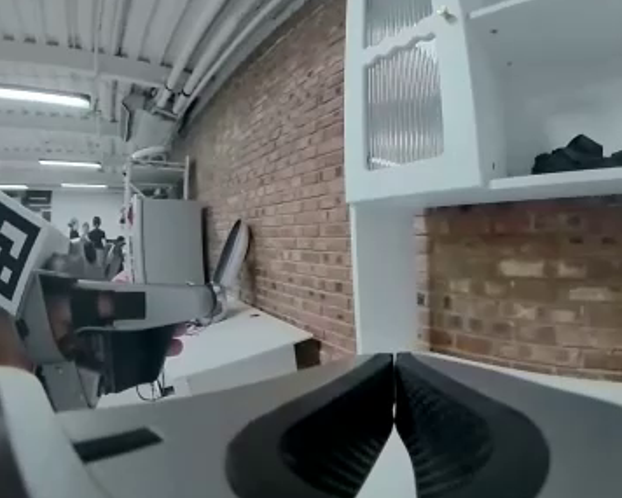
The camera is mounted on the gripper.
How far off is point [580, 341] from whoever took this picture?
0.41 meters
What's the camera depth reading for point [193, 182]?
2.92 meters
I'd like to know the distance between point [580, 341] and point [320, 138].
1.20 meters
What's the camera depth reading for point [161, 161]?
2.69 meters
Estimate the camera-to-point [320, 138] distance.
1.13 meters
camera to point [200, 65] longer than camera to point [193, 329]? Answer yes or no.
yes
